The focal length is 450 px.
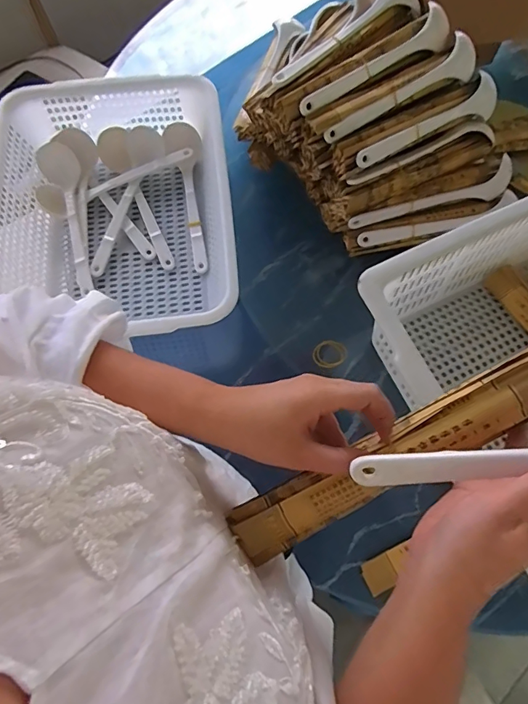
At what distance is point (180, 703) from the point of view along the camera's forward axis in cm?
20.4

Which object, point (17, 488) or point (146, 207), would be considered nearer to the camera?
point (17, 488)

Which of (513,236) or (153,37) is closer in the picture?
(513,236)

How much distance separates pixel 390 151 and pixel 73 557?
59.2cm

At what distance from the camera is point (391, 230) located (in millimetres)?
689

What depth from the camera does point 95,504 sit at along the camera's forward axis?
236 mm

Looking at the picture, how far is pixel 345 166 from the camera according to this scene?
587 millimetres

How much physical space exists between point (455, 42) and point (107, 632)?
0.756 meters

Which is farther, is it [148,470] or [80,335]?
[80,335]

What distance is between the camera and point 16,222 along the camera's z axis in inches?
27.25

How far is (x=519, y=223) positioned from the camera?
1.920 feet

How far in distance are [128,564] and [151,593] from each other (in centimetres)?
1.8

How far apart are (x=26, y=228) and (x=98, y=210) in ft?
0.396

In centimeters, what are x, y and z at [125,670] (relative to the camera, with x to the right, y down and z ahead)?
(-5.7, 13.1, 19.4)

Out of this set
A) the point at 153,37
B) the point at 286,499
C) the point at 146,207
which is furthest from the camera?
the point at 153,37

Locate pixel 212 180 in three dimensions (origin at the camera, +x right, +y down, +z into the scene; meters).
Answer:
(-0.087, -0.289, 0.741)

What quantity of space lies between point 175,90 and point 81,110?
16.5 cm

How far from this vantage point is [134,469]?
26.7 cm

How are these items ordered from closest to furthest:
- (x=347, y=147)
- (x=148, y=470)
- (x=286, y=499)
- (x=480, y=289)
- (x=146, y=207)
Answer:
1. (x=148, y=470)
2. (x=286, y=499)
3. (x=347, y=147)
4. (x=480, y=289)
5. (x=146, y=207)

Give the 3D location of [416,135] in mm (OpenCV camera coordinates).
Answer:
(211, -300, 608)

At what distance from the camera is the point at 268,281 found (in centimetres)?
74.2

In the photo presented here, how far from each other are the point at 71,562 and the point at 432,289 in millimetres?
571

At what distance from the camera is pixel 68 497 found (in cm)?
22.6
